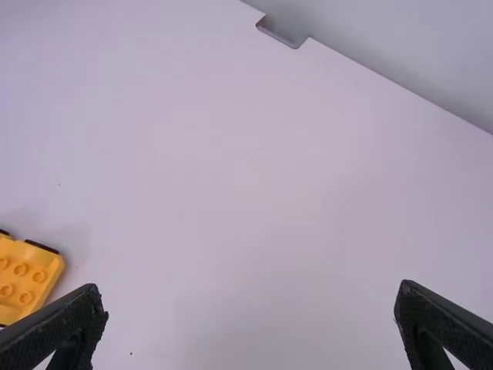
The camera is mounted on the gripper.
Operator: how far left or right do the fingers have to go to be in line with the small yellow block
I need it in metres.
Robot: left by 0.168 m
Operator: How far does the hand have to reach forward to get level with the small yellow block? I need it in metres.
Robot: roughly 0.111 m
